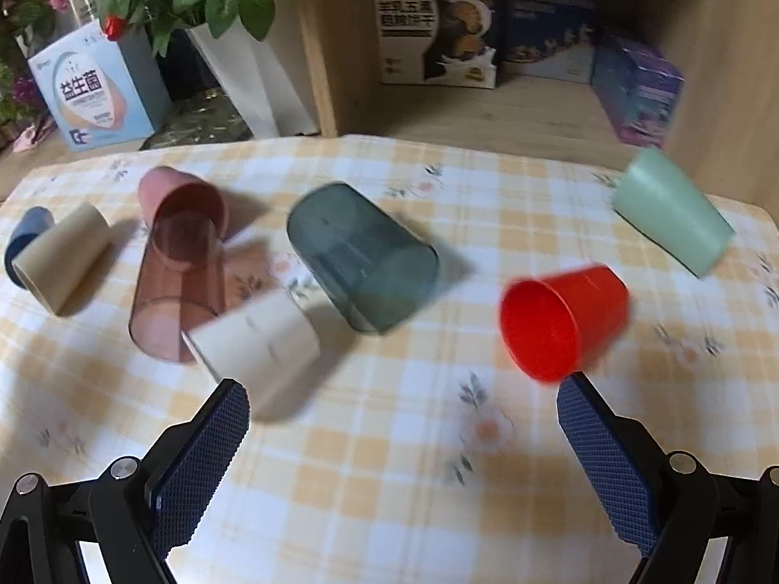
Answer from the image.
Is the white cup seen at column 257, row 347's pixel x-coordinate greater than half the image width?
no
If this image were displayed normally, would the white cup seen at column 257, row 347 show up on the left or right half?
left
